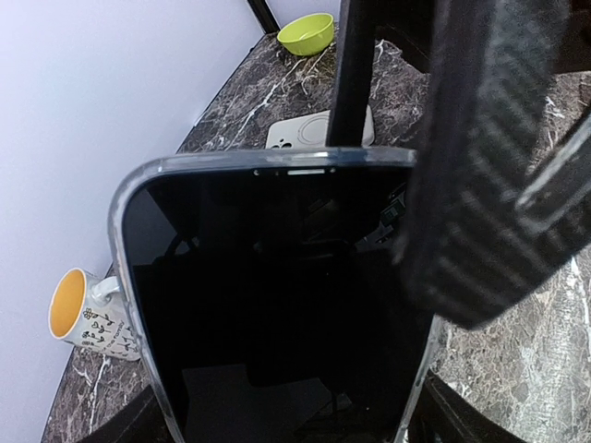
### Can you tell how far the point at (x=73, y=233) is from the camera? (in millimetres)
445mm

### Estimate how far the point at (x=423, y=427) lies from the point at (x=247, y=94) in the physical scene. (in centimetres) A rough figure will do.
59cm

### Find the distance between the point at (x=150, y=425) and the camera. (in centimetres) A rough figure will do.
7cm

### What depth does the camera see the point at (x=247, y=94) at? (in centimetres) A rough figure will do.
56cm

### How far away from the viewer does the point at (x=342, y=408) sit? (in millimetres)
78mm

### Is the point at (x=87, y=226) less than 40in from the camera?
yes

